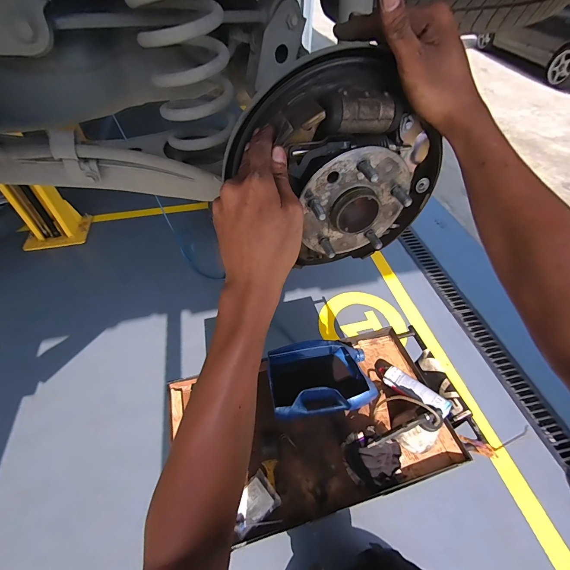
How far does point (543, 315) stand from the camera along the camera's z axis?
289 millimetres

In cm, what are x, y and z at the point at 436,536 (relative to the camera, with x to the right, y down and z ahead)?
(69.8, 115.6, 139.6)

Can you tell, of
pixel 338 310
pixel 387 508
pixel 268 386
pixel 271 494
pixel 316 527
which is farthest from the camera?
pixel 338 310

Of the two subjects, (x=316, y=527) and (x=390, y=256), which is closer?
(x=316, y=527)

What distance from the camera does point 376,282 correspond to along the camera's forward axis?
2.334 metres

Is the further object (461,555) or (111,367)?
(111,367)

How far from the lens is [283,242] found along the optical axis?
27.3cm

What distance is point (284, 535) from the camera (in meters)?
1.346

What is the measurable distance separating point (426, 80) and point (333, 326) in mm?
1863

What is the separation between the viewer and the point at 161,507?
10.44 inches

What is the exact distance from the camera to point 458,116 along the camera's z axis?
0.993 ft

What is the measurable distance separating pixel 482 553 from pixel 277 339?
1440 mm

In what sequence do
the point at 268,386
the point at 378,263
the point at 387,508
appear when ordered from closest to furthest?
1. the point at 268,386
2. the point at 387,508
3. the point at 378,263

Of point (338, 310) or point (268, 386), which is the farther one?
point (338, 310)

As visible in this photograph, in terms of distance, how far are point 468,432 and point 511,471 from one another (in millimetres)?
1019

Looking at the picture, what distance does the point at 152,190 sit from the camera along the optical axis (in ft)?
1.741

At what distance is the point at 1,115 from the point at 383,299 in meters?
2.123

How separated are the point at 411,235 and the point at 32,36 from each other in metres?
2.739

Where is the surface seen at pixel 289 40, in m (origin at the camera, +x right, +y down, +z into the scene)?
(0.009, -0.453, 0.563)

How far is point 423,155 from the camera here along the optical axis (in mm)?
381

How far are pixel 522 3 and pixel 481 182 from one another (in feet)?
2.212

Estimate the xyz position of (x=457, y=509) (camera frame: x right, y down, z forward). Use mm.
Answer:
(822, 1069, 1447)

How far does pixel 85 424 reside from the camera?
1.659 m
